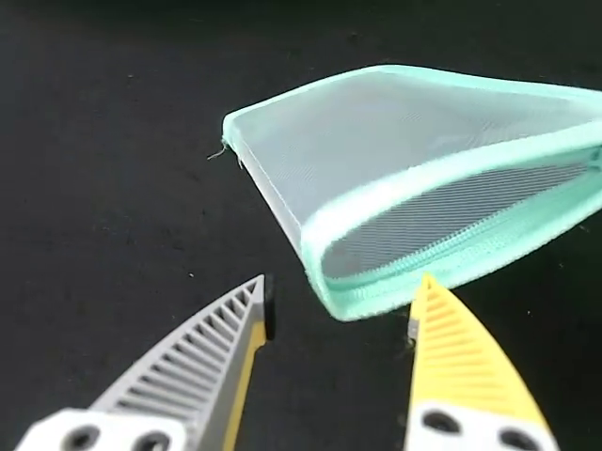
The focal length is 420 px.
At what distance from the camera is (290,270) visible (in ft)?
0.977

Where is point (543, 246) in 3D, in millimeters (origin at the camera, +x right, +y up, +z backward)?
(154, -14, -272)

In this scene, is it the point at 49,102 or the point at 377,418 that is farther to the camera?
the point at 49,102

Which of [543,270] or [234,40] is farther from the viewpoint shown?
[234,40]

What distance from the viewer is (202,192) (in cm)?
33.6

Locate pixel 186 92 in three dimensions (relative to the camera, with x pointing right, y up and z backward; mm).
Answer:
(-101, 116, -377)

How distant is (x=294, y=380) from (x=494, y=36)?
30.2cm

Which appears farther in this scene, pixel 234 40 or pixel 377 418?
pixel 234 40

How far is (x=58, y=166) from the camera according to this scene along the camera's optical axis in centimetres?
37.3

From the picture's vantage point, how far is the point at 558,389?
0.790 ft

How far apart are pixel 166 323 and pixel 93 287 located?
0.070 m

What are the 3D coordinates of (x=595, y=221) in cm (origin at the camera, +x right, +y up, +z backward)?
(18.8, 0.2, -27.1)

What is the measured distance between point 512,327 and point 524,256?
0.046 metres

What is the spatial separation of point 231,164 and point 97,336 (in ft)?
0.529

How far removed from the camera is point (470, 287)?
269 mm

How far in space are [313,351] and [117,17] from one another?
37.9 cm

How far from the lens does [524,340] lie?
25.3 centimetres

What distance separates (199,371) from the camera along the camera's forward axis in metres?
0.096

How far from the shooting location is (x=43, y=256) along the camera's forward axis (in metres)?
0.341

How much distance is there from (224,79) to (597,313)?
32.6cm

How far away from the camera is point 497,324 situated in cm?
25.9
